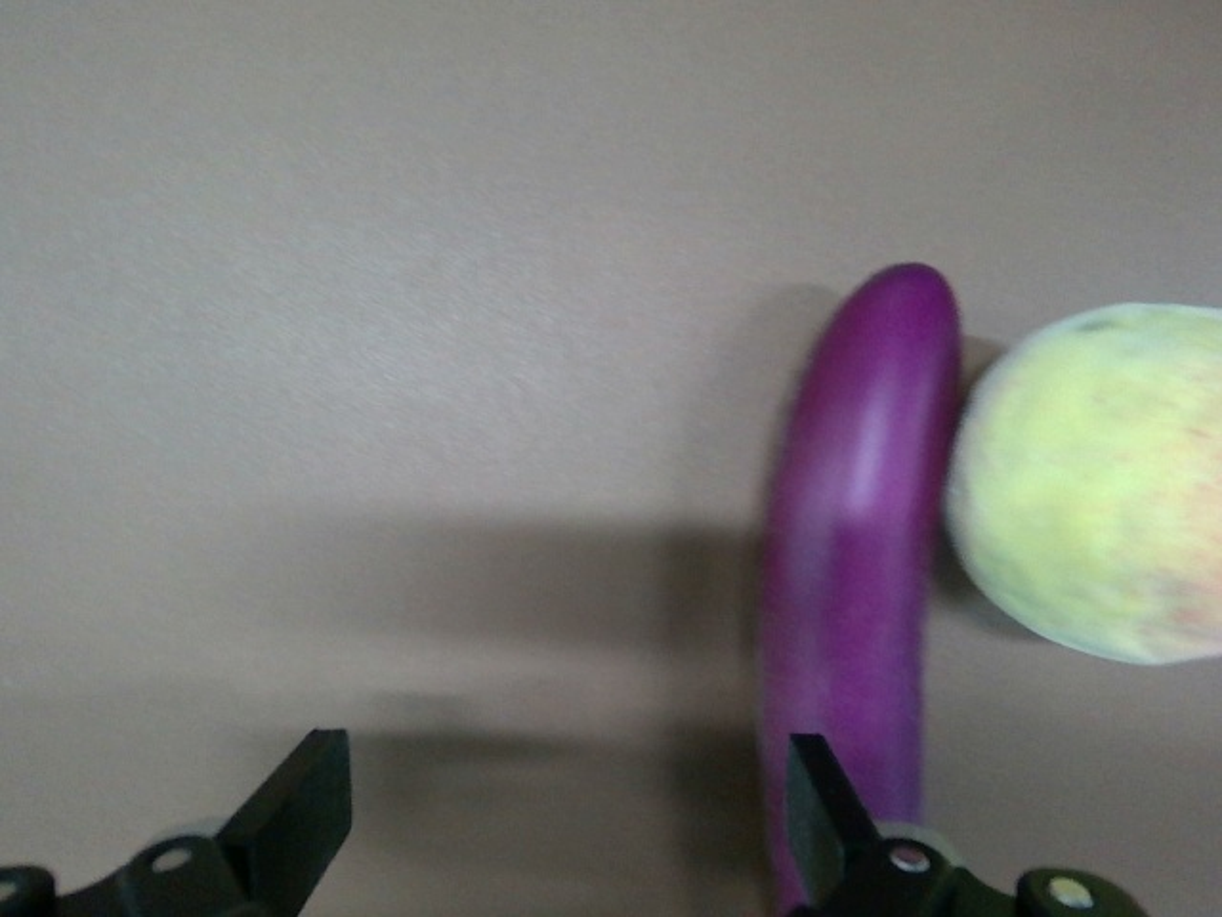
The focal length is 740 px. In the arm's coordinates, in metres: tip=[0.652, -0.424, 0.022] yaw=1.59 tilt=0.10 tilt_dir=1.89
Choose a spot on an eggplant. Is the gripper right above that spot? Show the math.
Eggplant: pixel (860, 554)
Where the gripper would land: (567, 700)
Offset right in the picture ≈ 0.064 m
Offset up in the picture ≈ 0.042 m
Picture right, in the arm's axes = (cos(yaw), sin(yaw)) = (cos(1.59), sin(1.59)) = (-0.019, 1.000)
Picture up, in the arm's axes = (-sin(yaw), cos(yaw)) = (-1.000, -0.019)
Move = offset right × picture right + offset up × picture up = 0.064 × (-0.019, 1.000) + 0.042 × (-1.000, -0.019) = (-0.043, 0.063) m
New position = tip + move = (0.652, -0.424) + (-0.043, 0.063) = (0.609, -0.361) m
Distance to move = √((-0.043)² + 0.063²) = 0.076 m
Lined up (within 0.02 m)? 0.076 ≥ 0.02, so no
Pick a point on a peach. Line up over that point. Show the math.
Peach: pixel (1098, 480)
Where the gripper would land: (567, 700)
Offset right in the picture ≈ 0.100 m
Offset up in the picture ≈ 0.059 m
Picture right, in the arm's axes = (cos(yaw), sin(yaw)) = (cos(1.59), sin(1.59)) = (-0.019, 1.000)
Picture up, in the arm's axes = (-sin(yaw), cos(yaw)) = (-1.000, -0.019)
Move = offset right × picture right + offset up × picture up = 0.100 × (-0.019, 1.000) + 0.059 × (-1.000, -0.019) = (-0.061, 0.099) m
New position = tip + move = (0.652, -0.424) + (-0.061, 0.099) = (0.591, -0.325) m
Distance to move = √((-0.061)² + 0.099²) = 0.116 m
Lined up before moving (within 0.02 m)? 0.116 ≥ 0.02, so no
